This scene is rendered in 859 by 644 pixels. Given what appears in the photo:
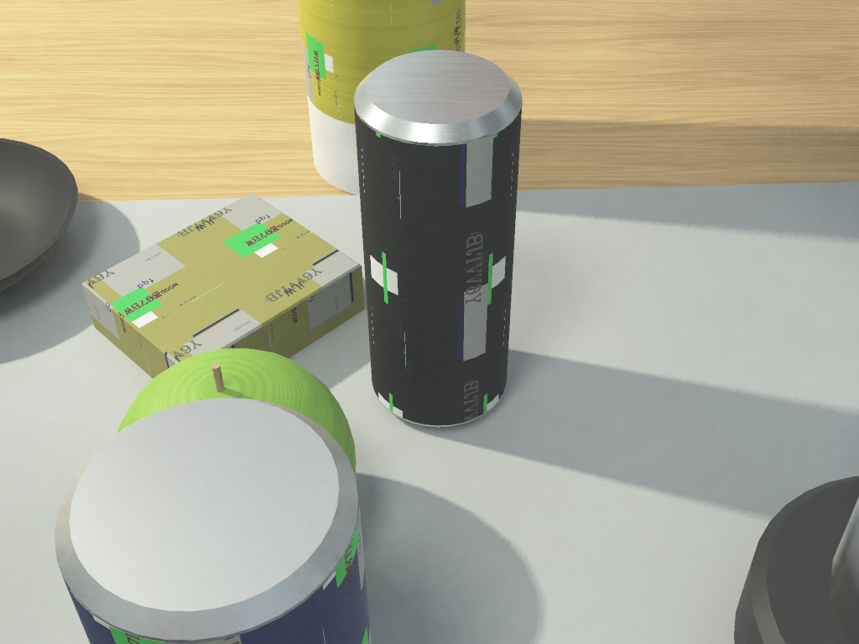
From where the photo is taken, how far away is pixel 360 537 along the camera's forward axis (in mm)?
245

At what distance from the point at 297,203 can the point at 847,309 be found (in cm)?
25.3

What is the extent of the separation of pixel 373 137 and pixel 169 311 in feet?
0.447

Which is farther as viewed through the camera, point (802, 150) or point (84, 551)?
point (802, 150)

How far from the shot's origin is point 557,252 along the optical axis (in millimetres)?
490

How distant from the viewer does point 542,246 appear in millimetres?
494

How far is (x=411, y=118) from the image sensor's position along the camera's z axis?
1.068 ft

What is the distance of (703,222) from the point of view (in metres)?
0.506

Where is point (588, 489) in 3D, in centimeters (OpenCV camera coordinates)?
(5.7, 6.0, 39.1)

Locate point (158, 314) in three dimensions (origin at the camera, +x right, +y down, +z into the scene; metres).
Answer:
(-0.105, -0.003, 0.423)

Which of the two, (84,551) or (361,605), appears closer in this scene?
(84,551)

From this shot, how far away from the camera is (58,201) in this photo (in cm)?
49.5

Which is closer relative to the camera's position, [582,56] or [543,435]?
[543,435]

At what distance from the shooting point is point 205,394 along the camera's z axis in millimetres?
328

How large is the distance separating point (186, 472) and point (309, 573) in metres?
0.039

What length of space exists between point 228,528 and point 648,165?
1.205 ft

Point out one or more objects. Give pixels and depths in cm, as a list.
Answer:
- box (226, 289): 43.4 cm

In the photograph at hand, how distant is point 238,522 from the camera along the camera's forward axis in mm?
231
